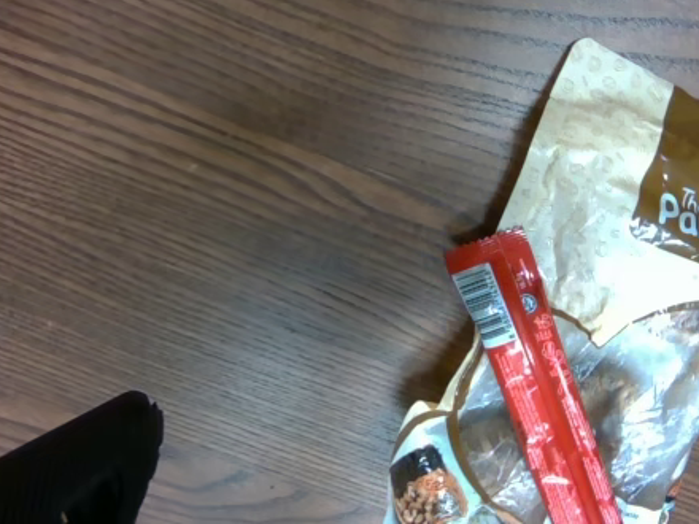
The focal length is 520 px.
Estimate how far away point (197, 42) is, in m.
0.197
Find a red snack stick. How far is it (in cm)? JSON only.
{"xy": [493, 267], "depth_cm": 20.1}
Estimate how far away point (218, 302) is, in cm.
22.8
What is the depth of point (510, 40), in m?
0.197
